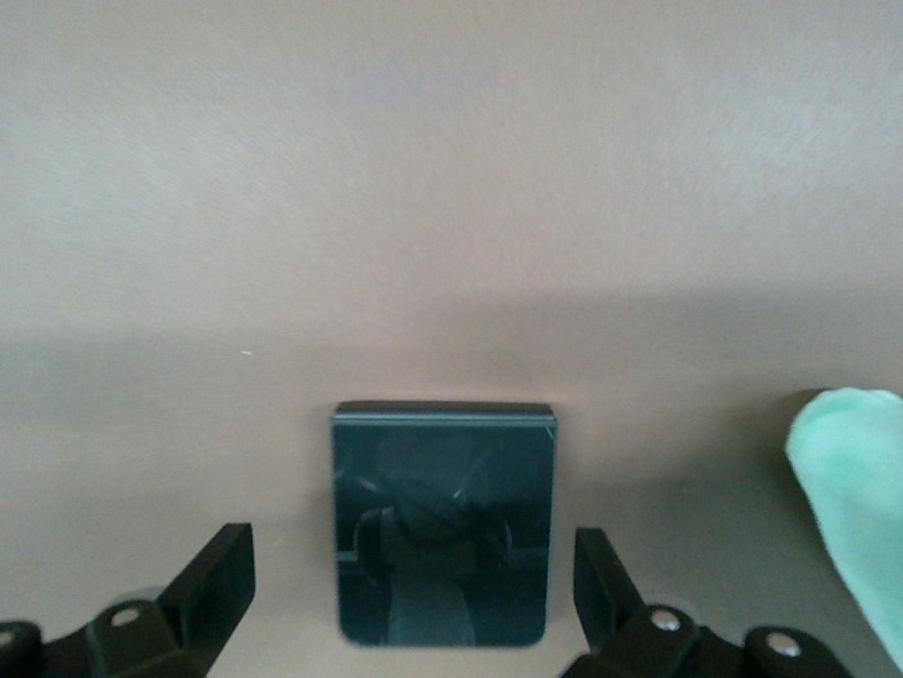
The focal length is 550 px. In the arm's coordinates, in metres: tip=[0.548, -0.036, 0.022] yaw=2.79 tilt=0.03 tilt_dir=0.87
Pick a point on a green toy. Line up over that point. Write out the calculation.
Green toy: pixel (858, 493)
Spot straight below the gripper: (422, 516)
Offset right in the picture ≈ 0.125 m
Offset up in the picture ≈ 0.016 m
Picture right, in the arm's axes = (cos(yaw), sin(yaw)) = (cos(2.79), sin(2.79)) = (-0.939, 0.344)
Picture up, in the arm's axes = (-sin(yaw), cos(yaw)) = (-0.344, -0.939)
Move = offset right × picture right + offset up × picture up = 0.125 × (-0.939, 0.344) + 0.016 × (-0.344, -0.939) = (-0.123, 0.028) m
New position = tip + move = (0.548, -0.036) + (-0.123, 0.028) = (0.425, -0.008) m
Length of the move = √((-0.123)² + 0.028²) = 0.126 m
Already lined up (within 0.02 m)? 0.126 ≥ 0.02, so no
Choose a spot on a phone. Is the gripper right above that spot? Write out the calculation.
Phone: pixel (442, 523)
Spot straight below the gripper: (422, 516)
Offset right in the picture ≈ 0.006 m
Offset up in the picture ≈ -0.003 m
Picture right, in the arm's axes = (cos(yaw), sin(yaw)) = (cos(2.79), sin(2.79)) = (-0.939, 0.344)
Picture up, in the arm's axes = (-sin(yaw), cos(yaw)) = (-0.344, -0.939)
Move = offset right × picture right + offset up × picture up = 0.006 × (-0.939, 0.344) + (-0.003) × (-0.344, -0.939) = (-0.005, 0.005) m
New position = tip + move = (0.548, -0.036) + (-0.005, 0.005) = (0.543, -0.031) m
Length of the move = √((-0.005)² + 0.005²) = 0.007 m
Lined up (within 0.02 m)? 0.007 < 0.02, so yes
